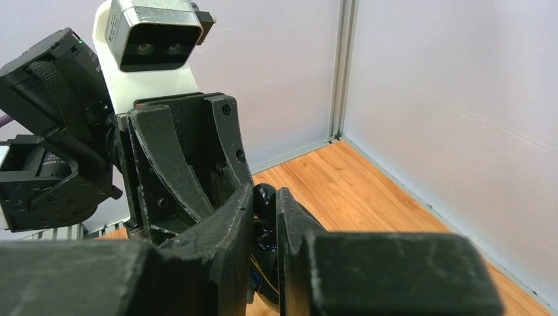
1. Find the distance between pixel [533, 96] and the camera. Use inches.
16.0 in
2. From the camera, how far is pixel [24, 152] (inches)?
9.4 in
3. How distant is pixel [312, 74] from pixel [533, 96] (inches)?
17.7 in
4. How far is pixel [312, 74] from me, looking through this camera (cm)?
73.5 cm
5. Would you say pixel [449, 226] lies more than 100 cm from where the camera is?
no
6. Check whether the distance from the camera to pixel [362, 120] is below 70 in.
yes
